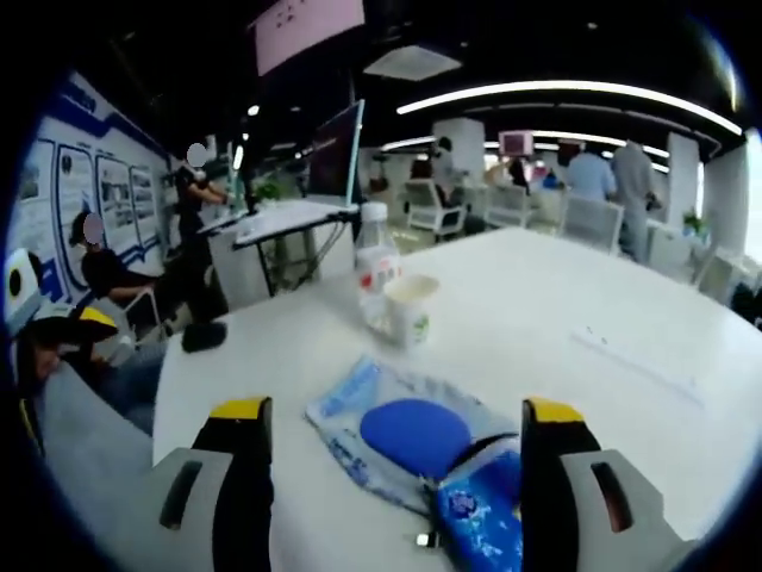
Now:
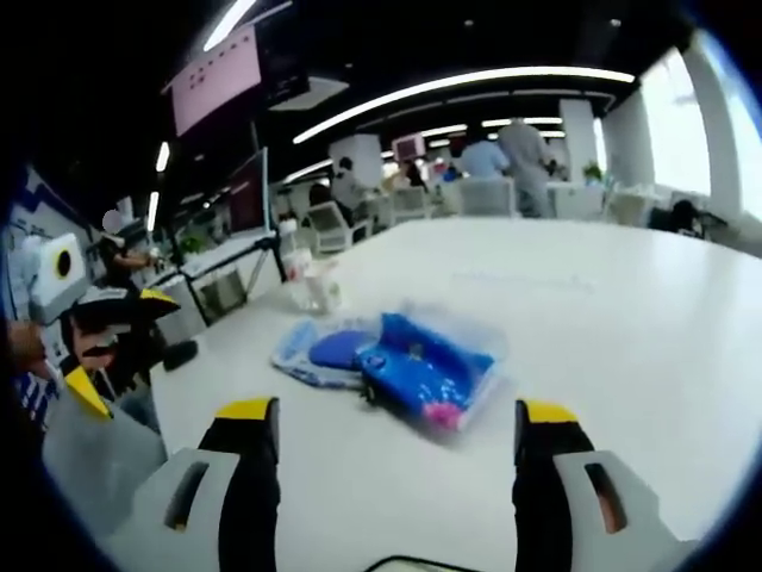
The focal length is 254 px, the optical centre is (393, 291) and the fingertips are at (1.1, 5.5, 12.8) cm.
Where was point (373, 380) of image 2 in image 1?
[448, 531]
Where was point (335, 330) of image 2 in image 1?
[409, 393]
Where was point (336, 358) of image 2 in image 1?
[399, 447]
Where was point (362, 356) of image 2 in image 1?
[445, 493]
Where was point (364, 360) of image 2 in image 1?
[447, 500]
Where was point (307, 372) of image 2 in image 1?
[353, 455]
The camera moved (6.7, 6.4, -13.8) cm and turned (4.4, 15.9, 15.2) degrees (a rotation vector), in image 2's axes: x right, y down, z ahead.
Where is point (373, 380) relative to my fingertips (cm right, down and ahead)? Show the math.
Match in image 1: (448, 531)
Lens distortion: too large to triangulate
Estimated depth: about 25.0 cm
Right of the camera: about -2.1 cm
Down from the camera: about 9.2 cm
Offset = (right, down, depth) - fingertips = (-2.1, 9.2, 25.0) - (1.1, 5.5, 12.8) = (-3.2, 3.7, 12.2) cm
Is that point where the fingertips would close? no
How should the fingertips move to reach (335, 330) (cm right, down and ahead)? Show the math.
Match in image 1: (409, 393)
Lens distortion: small
With the camera's turn undone = (409, 393) rotated by (-4.4, -15.9, -15.2) degrees = (368, 418)
Disparity in y = 418 - 330 = 88 px
Pixels from centre = 418 - 291 = 127 px
Depth = (focal length * move down - pixels from centre * move ahead) / disparity = (254 * 6.4 - 127 * (-13.8)) / 88 = (1625.6 - (-1752.6)) / 88 = 3378.2 / 88 = 38.4 cm
Right of the camera: about -9.1 cm
Down from the camera: about 6.1 cm
Offset = (right, down, depth) - fingertips = (-9.1, 6.1, 38.4) - (1.1, 5.5, 12.8) = (-10.2, 0.6, 25.6) cm
Is that point where the fingertips would close? no
